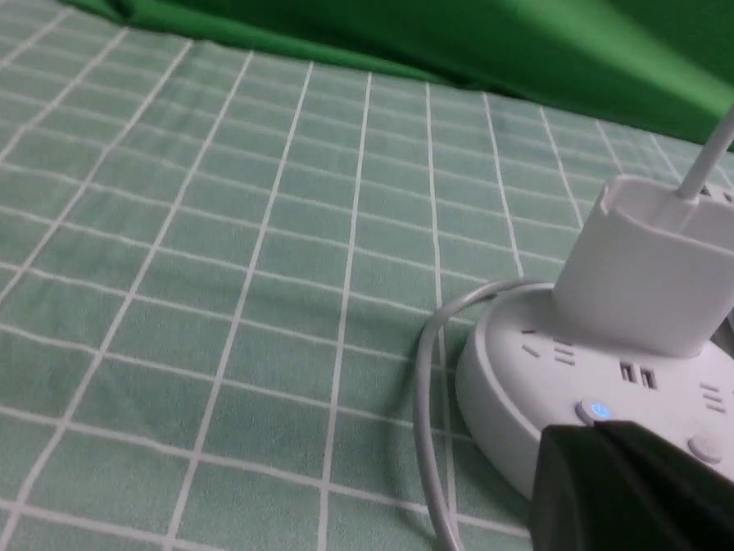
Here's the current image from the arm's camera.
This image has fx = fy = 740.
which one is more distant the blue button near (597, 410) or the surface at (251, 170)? surface at (251, 170)
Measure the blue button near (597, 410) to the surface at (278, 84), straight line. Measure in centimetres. 36.9
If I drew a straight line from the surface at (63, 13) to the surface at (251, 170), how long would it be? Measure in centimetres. 25.7
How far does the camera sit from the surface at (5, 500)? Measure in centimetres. 23.5
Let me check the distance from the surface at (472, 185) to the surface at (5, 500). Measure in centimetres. 35.2
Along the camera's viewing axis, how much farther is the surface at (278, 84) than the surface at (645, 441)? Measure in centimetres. 45.2
